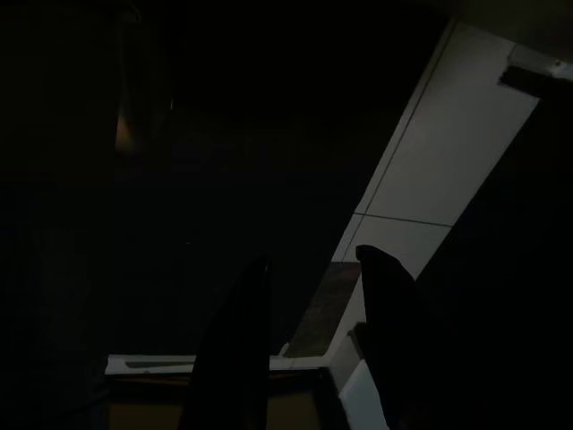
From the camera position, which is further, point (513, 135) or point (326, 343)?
point (326, 343)

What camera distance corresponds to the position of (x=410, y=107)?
1.970 ft

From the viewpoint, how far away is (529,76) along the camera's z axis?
24.15 inches

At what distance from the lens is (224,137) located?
0.561 meters

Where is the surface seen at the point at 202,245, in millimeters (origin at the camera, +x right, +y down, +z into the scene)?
(-156, 70, 667)

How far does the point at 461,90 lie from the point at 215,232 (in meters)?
0.489

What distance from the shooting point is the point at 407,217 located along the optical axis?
0.734m

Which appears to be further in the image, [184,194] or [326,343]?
[326,343]

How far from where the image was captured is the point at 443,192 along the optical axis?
717mm

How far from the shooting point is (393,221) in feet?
2.414

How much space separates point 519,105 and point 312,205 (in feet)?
1.348

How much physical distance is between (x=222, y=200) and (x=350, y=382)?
2.015ft

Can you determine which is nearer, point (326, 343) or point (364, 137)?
point (364, 137)

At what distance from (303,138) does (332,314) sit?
0.473 metres

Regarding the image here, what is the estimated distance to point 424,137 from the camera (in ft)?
2.097

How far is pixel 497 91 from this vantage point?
621 millimetres

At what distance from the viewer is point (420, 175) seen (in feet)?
2.238

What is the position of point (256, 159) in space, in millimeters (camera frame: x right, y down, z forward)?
(-50, -80, 593)

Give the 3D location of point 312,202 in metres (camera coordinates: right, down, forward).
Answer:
(0.047, -0.010, 0.667)

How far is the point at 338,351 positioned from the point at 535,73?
2.491ft

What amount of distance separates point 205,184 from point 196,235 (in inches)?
4.15
